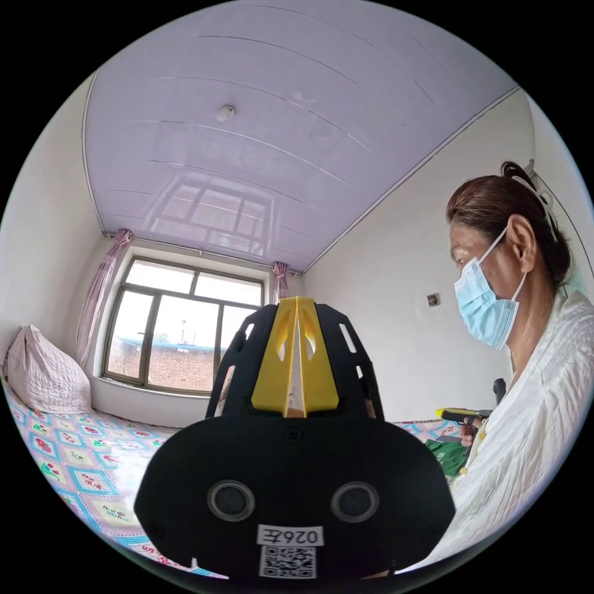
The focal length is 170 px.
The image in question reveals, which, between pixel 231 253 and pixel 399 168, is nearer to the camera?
pixel 399 168

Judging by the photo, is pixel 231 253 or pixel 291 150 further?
pixel 231 253

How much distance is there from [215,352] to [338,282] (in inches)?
81.10

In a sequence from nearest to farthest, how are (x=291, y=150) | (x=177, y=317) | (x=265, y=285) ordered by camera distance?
(x=291, y=150) → (x=177, y=317) → (x=265, y=285)

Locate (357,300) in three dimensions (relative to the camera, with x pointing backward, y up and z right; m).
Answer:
(-2.183, 0.015, 0.732)

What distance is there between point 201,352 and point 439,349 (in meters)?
2.825

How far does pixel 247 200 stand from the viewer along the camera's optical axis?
1869 millimetres

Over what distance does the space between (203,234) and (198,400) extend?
2237 millimetres

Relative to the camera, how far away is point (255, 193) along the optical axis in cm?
180.8

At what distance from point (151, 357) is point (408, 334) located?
3.141 meters

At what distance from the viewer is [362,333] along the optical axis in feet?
6.616

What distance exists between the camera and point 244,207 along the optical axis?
1961 millimetres

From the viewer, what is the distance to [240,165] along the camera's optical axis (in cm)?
145.9

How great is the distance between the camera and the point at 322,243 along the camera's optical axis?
271.1 centimetres

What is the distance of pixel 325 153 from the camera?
1.436 metres

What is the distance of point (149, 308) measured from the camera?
1.945 meters

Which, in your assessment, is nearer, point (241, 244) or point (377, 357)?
point (377, 357)

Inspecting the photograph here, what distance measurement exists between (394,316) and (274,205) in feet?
6.424

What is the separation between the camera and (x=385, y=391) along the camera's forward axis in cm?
161.1

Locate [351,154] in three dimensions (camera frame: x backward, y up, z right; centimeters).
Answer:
(-145.1, 161.1, 55.8)

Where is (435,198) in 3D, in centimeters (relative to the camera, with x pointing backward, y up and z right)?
(-135.3, 113.7, 148.8)

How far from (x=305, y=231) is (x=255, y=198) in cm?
87.9

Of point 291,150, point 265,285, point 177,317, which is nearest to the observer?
point 291,150
